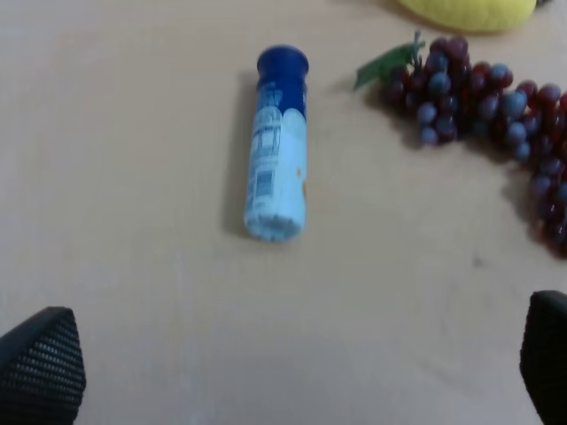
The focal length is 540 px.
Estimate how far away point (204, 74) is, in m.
0.54
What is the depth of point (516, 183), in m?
0.48
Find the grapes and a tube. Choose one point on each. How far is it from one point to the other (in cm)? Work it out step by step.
Grapes: pixel (492, 116), depth ≈ 45.9 cm
Tube: pixel (277, 177), depth ≈ 42.6 cm
Gap across the image ≈ 18.8 cm
Depth gap = 45.9 - 42.6 = 3.3 cm
Distance = sqrt(gap across the image^2 + depth gap^2) = sqrt(18.8^2 + 3.3^2) = 19.1 cm
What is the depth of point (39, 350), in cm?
10.2
